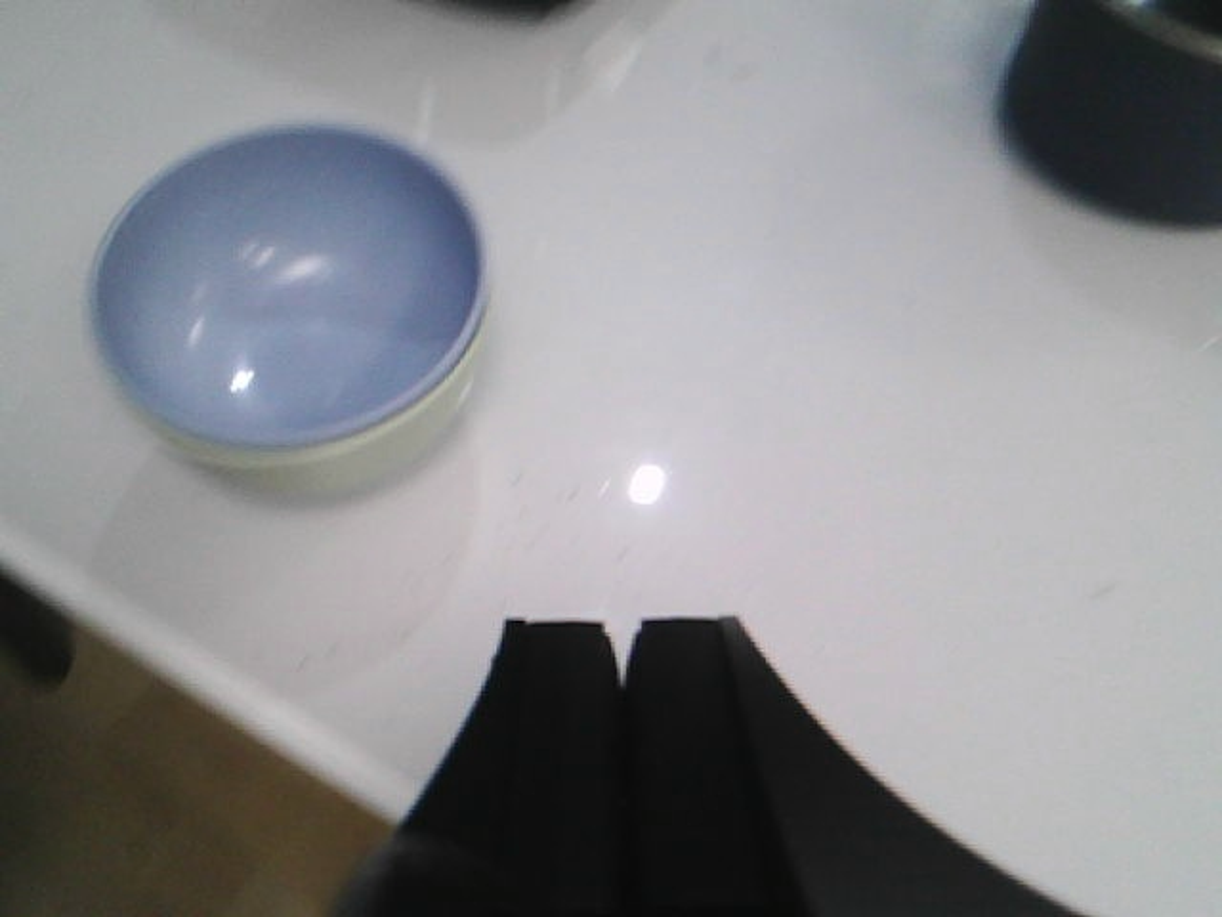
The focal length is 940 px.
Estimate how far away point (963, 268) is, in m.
0.457
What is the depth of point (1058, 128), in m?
0.481
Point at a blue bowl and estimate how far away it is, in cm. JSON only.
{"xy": [291, 281], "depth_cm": 39.5}
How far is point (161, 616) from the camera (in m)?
0.341
